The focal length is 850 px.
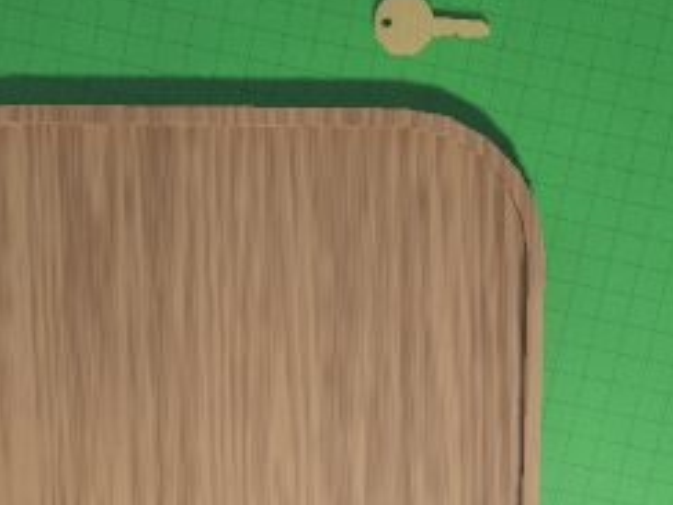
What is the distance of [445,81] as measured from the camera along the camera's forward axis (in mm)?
335

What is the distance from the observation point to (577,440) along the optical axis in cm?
33.1

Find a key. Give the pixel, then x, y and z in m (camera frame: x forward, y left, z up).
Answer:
(417,26), at (0.332, -0.032, 0.086)

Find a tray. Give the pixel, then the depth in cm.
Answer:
[202, 464], 33.7 cm

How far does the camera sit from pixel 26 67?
1.130ft

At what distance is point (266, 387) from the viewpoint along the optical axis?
0.335 m

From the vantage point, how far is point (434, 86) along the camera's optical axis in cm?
33.5

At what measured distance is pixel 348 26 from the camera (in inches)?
13.27
